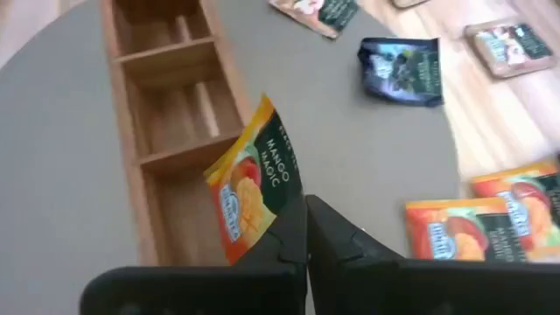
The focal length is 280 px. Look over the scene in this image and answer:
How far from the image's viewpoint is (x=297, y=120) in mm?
232

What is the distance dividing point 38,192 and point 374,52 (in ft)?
0.934

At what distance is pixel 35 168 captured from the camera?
203 millimetres

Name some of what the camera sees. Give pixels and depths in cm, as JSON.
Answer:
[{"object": "wooden tray", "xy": [179, 131], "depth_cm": 21.2}, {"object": "orange mango sachet", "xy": [255, 178], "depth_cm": 12.8}]

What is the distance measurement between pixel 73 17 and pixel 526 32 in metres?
0.444

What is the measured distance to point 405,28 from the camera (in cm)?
28.2

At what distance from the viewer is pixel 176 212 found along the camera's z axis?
0.619 ft

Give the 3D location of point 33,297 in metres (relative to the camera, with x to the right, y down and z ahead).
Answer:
(-0.149, 0.085, 0.172)

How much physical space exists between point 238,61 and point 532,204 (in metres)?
0.261

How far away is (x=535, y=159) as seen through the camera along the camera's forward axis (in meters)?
0.231

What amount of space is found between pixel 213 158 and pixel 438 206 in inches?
6.41

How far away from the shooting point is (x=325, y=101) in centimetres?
24.1

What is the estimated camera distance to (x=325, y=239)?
7.2cm

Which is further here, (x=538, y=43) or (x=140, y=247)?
(x=538, y=43)

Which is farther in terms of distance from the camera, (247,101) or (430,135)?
(430,135)

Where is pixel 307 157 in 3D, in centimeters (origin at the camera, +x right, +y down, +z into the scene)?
(2.3, -0.2, 22.0)

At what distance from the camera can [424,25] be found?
0.285 metres

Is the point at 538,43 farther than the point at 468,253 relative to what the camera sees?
Yes
